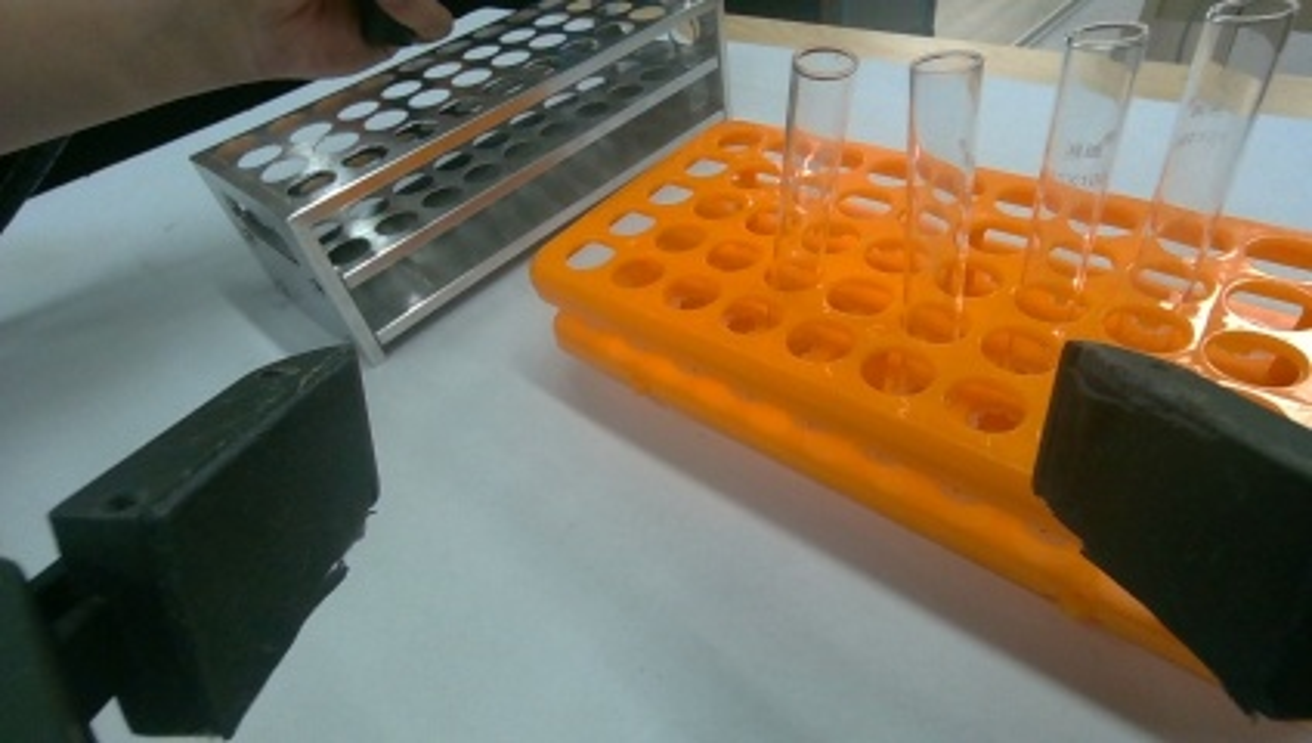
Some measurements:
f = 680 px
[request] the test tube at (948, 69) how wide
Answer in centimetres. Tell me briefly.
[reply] 1.5 cm wide.
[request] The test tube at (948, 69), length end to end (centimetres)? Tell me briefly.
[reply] It's 7.2 cm long.
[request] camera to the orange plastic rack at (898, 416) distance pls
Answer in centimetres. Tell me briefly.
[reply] Approximately 16.2 cm.
